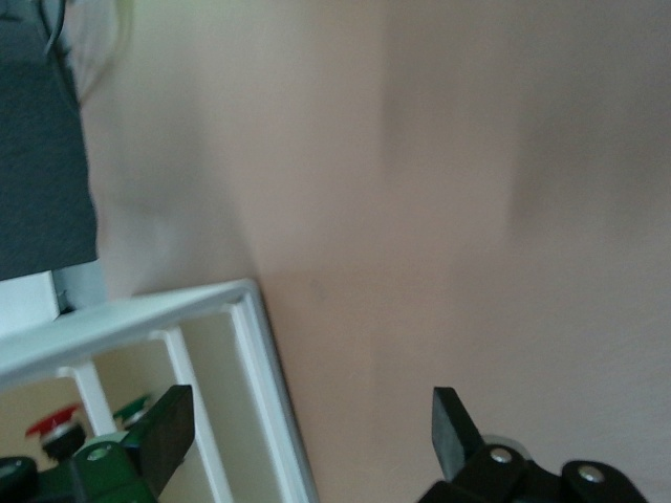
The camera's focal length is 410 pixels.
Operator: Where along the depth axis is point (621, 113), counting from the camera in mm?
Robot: approx. 178 millimetres
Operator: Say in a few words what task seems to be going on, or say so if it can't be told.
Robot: Unclear; perhaps reaching toward a white rack
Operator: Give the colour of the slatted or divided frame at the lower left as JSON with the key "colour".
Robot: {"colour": "white"}
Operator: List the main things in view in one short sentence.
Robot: In view are a white divided frame, a red-topped object and a green-topped object, a dark panel with a cable, a plain pale surface and two black gripper fingers.
